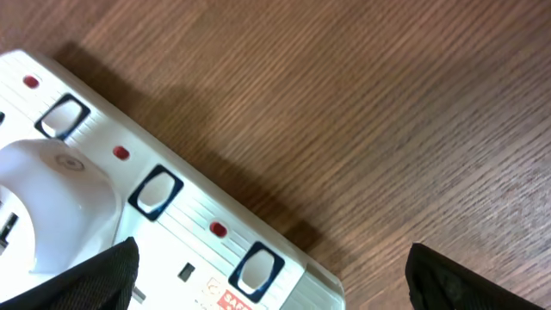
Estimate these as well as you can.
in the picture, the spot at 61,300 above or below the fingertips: Below
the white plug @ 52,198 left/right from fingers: Left: 7.1 cm
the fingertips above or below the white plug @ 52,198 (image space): Below
